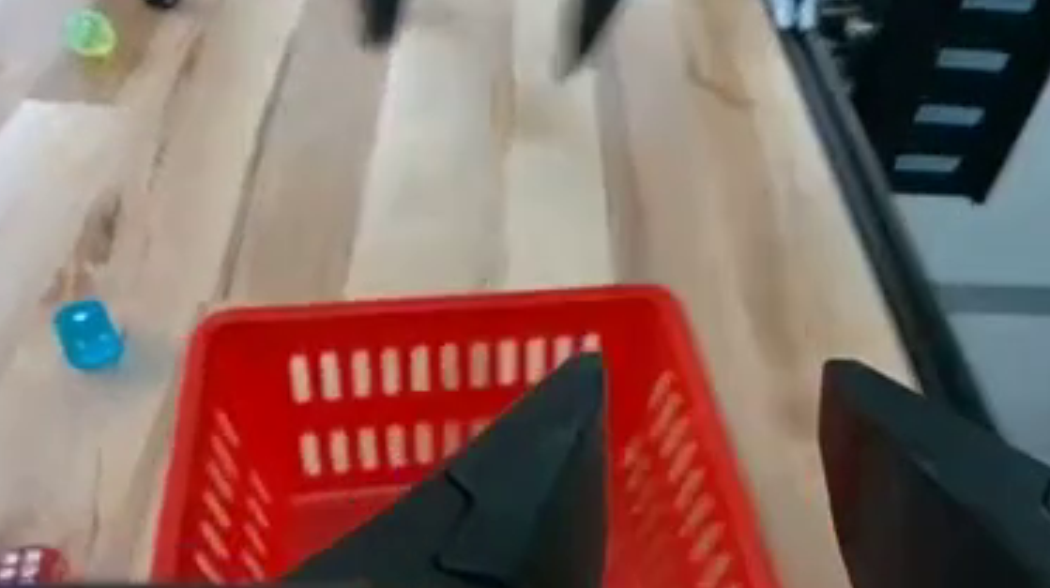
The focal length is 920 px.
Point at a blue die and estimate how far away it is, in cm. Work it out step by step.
Location: (91, 339)
Edges: (77, 301), (101, 370)
Size in the image = √((101 - 77)² + (370 - 301)²) = 73 px
Real size ≈ 2.1 cm
Depth = focal length × real size / size in the image = 920 × 2.1 / 73 = 26.5 cm
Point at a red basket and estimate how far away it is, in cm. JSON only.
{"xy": [339, 395], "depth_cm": 22.6}
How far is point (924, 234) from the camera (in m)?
1.748
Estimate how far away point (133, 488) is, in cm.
23.5
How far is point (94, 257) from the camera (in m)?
0.292
